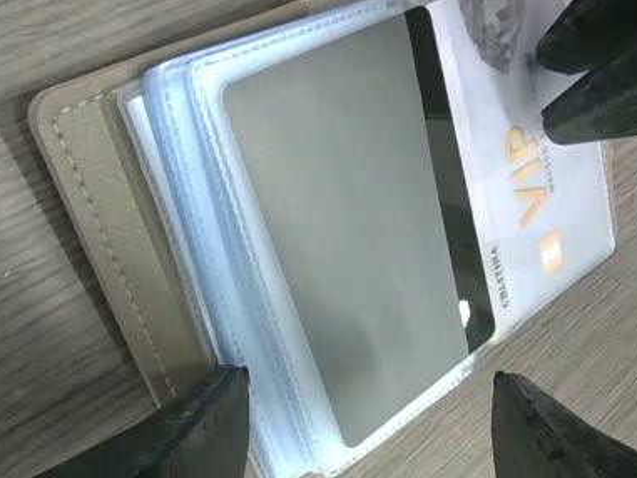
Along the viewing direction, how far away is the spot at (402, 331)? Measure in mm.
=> 168 millimeters
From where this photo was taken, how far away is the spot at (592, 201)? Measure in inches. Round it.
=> 8 inches
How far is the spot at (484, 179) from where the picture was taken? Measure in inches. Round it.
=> 7 inches
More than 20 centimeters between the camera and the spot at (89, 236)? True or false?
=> False
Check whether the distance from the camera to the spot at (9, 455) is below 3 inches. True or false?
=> False
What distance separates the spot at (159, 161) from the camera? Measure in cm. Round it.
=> 13 centimeters
